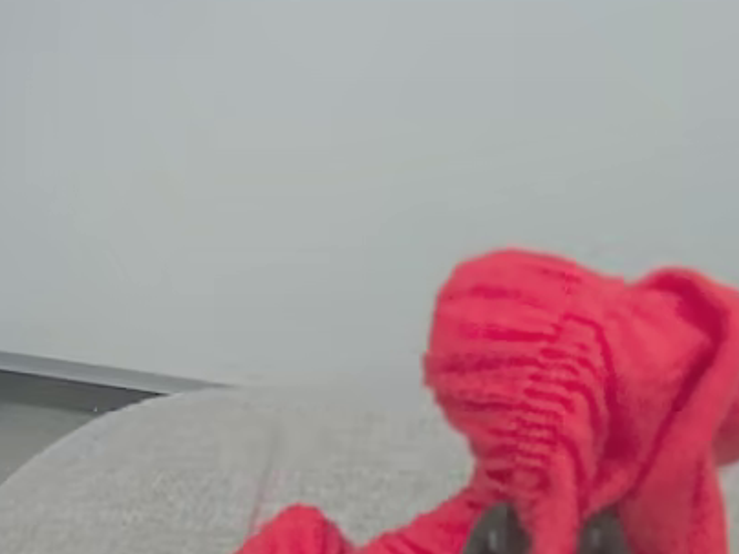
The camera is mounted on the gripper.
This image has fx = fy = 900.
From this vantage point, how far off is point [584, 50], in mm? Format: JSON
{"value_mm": 508}

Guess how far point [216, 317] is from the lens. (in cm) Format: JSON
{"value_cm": 72.6}

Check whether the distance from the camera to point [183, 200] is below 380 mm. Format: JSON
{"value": false}

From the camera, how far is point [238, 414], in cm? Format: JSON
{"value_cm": 32.2}

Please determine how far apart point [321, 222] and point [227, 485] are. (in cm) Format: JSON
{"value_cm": 36.8}

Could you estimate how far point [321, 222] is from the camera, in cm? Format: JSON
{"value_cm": 63.8}

